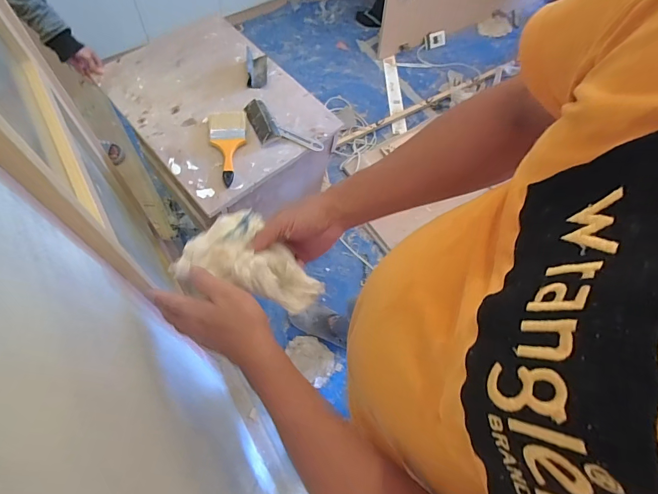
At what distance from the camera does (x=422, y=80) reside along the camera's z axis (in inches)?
78.50

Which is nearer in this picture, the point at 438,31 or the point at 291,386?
the point at 291,386

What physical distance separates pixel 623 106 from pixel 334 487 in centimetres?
32.8

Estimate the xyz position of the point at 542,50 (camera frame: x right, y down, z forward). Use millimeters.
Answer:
(156, -145, 301)

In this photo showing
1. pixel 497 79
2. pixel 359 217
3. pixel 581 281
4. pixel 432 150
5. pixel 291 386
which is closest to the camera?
pixel 581 281

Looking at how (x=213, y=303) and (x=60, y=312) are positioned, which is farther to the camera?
(x=213, y=303)

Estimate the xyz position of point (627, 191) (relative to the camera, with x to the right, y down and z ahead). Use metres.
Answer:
(0.132, -0.025, 0.186)

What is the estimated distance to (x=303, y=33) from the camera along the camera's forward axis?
6.808ft

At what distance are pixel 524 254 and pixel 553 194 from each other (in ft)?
0.119

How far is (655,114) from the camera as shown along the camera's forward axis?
0.593 feet

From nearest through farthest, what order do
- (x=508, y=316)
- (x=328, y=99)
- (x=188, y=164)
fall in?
(x=508, y=316)
(x=188, y=164)
(x=328, y=99)

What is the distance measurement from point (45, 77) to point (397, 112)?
1.472 metres

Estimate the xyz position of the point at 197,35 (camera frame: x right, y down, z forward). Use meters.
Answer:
(-0.399, -0.635, 1.093)

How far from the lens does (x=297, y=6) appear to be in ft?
7.100

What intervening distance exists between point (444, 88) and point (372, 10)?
2.408ft

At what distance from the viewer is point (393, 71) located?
1987mm

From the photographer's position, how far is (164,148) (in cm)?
91.1

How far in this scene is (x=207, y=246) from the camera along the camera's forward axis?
480mm

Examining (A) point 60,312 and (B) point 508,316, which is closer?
(B) point 508,316

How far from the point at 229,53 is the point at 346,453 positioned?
112.2cm

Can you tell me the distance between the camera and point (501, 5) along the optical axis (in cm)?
227.2

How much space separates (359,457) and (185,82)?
106.4cm

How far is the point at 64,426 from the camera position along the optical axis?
18.2 cm
